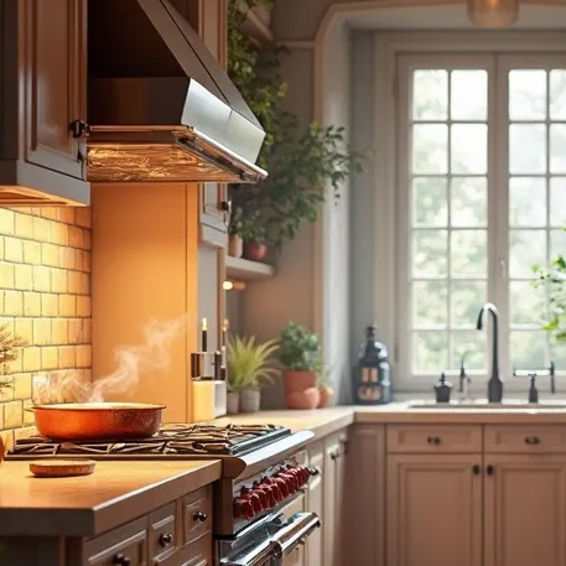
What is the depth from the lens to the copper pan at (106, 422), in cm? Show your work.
Edges: (34, 422), (162, 422)
Physical size across the line of sight ~ 33.2 cm
Size in pixels = 162 - 34 = 128 px
Focal length ~ 1430 px
Distance from the camera = focal length * physical size / size in pixels = 1430 * 33.2 / 128 = 370.9 cm
